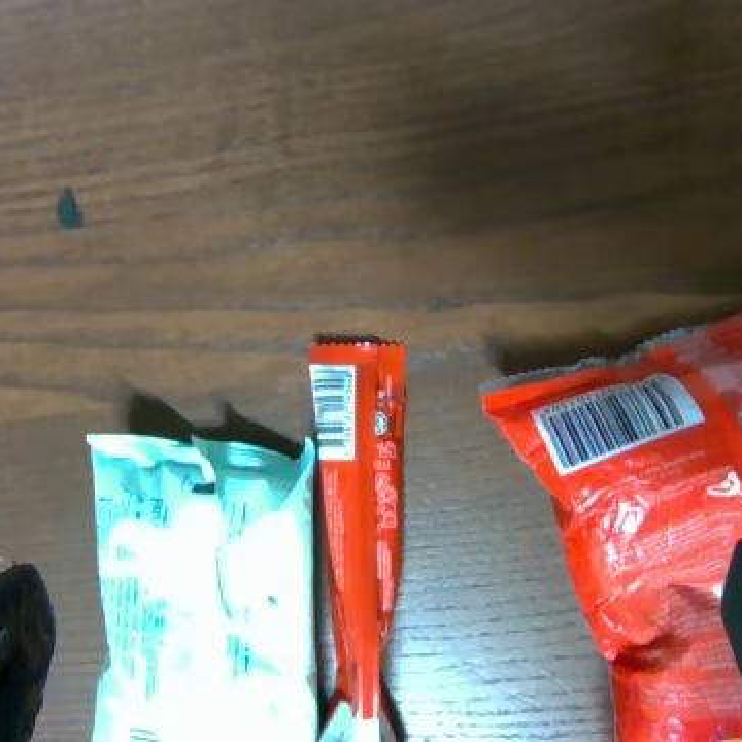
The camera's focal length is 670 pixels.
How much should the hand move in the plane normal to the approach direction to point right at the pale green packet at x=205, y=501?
55 mm to the left, 60 mm down
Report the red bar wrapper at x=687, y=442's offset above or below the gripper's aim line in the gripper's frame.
26 mm down
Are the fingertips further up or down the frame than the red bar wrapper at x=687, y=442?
Down
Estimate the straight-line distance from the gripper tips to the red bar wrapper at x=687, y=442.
About 131 mm
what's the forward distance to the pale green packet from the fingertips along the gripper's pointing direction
About 109 mm
